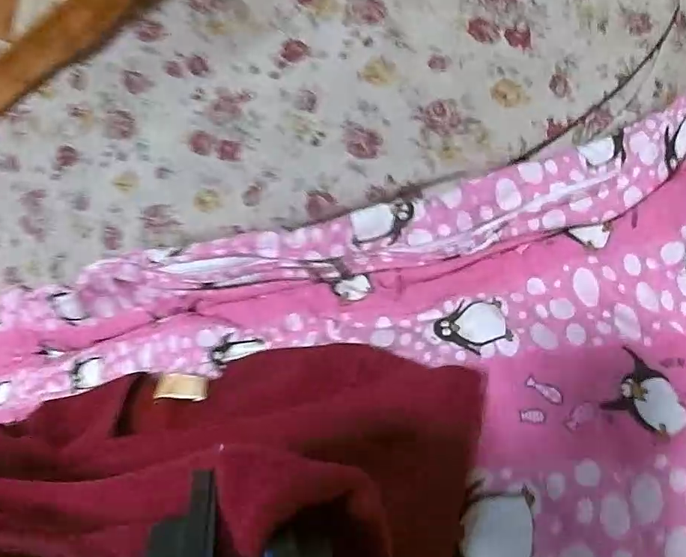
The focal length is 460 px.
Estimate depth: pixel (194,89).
385 millimeters
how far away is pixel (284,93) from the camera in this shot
358 millimeters
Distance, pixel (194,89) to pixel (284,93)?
92 millimeters
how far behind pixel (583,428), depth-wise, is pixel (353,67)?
140 millimeters
